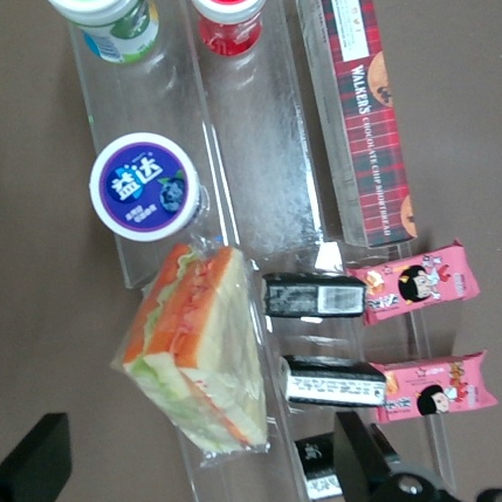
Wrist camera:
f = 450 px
### Sideways adjustment for the sandwich located at x=191, y=345 in centimeters? No need to be exact.
Left: 1cm.

### What's the straight-line gap from fingertip to the tartan box located at x=337, y=8 in centimeters? No need to be exact.
32cm.

### Give me the range from the camera to the sandwich located at x=191, y=345. (Unit: centimeters) No need to be exact.
21cm.

